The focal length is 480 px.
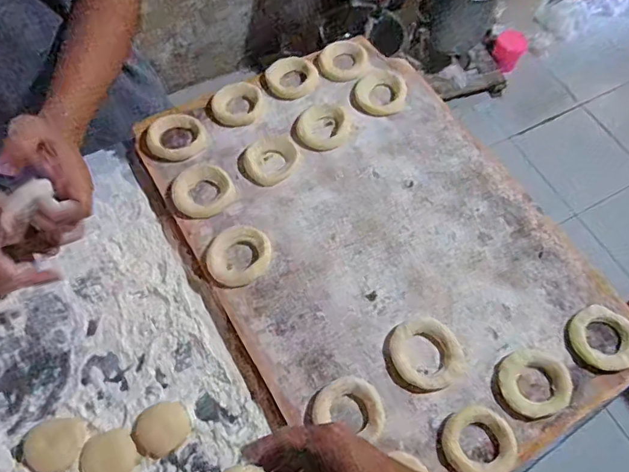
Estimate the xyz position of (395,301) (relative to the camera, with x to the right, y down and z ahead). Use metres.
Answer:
(0.097, 0.079, 0.572)

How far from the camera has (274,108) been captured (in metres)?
0.702

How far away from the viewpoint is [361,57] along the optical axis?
74.4cm

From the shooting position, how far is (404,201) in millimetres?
641

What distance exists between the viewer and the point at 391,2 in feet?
5.277

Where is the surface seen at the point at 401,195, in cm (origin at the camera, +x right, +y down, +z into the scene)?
(11.7, -5.4, 64.6)

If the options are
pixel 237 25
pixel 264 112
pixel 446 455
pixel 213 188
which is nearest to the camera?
pixel 446 455

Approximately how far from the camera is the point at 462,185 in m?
0.653

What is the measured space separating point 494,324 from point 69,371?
1.615ft

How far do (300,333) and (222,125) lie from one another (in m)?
0.318

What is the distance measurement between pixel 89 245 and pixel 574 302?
0.605m

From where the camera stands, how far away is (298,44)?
1794 millimetres

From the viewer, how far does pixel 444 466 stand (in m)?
0.490

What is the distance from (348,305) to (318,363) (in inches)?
3.03

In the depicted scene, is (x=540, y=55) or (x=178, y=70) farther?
(x=540, y=55)

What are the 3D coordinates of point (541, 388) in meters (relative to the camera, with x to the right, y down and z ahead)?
(0.255, 0.172, 0.532)

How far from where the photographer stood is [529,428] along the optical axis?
51.4 centimetres

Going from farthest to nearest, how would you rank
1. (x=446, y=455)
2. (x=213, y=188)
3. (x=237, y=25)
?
(x=237, y=25) > (x=213, y=188) > (x=446, y=455)

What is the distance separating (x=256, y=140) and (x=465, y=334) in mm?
369

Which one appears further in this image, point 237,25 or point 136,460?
point 237,25

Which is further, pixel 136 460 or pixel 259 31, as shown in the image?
pixel 259 31

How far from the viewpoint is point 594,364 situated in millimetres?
548

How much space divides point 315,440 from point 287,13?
5.404 ft
